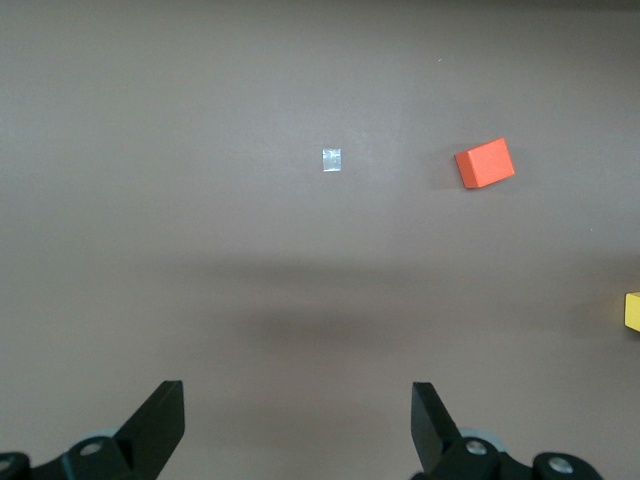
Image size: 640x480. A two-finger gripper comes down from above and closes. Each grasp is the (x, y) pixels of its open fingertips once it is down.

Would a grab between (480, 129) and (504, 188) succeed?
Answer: Yes

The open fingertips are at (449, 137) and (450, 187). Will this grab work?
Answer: No

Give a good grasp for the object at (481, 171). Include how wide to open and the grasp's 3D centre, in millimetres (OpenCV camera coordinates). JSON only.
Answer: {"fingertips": [[447, 169], [514, 161]], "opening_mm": 90, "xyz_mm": [210, -105, 511]}

